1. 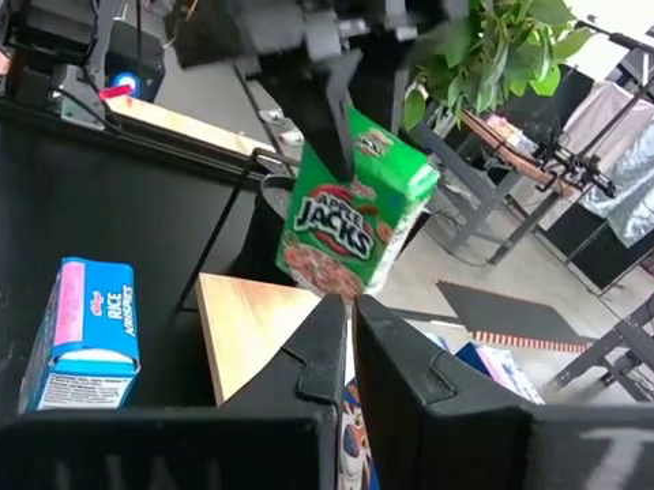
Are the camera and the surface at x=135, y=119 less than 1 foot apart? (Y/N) N
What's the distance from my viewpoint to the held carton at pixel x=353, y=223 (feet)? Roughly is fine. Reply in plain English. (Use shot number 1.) The image puts the held carton at pixel x=353, y=223 at a depth of 1 foot.
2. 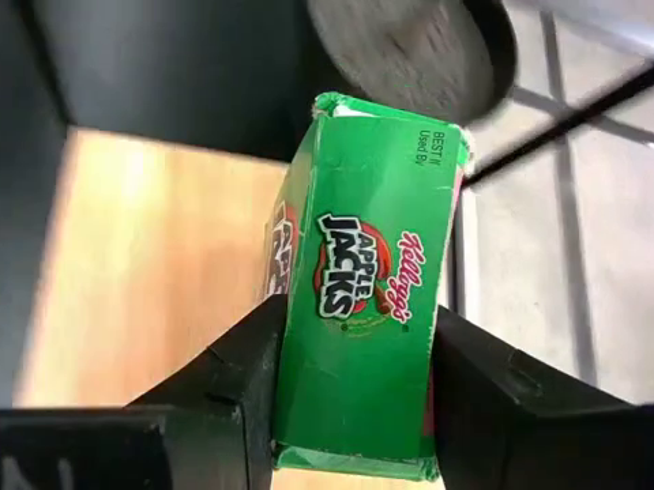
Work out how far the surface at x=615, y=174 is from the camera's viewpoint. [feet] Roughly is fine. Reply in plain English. From the lens, the surface at x=615, y=174 is about 6 feet away.
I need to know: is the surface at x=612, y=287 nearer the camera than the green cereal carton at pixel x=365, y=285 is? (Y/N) N
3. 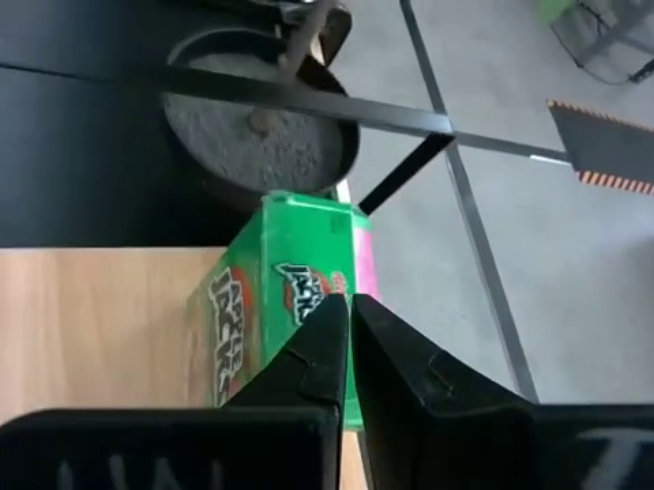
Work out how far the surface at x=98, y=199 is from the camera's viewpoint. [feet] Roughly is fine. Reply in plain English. Measured from the camera, the surface at x=98, y=199 is 1 foot away.
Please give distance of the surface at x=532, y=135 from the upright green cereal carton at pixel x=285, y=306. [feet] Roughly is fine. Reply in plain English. The actual distance between the surface at x=532, y=135 and the upright green cereal carton at pixel x=285, y=306 is close to 8 feet.
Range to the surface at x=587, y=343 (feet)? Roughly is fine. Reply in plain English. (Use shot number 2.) Seen from the camera, the surface at x=587, y=343 lies at a depth of 5 feet.
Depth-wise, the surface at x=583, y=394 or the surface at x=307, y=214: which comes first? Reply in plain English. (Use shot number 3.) Between the surface at x=583, y=394 and the surface at x=307, y=214, the one closer to the camera is the surface at x=307, y=214.
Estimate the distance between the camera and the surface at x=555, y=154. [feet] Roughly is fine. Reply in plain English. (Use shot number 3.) From the lens, the surface at x=555, y=154 is about 7 feet away.
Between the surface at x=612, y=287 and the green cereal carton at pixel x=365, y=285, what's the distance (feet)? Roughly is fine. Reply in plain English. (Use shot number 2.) As the crow flies, the surface at x=612, y=287 to the green cereal carton at pixel x=365, y=285 is 6 feet.
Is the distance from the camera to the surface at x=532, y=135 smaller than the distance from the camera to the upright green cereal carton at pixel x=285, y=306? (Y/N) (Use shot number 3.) N
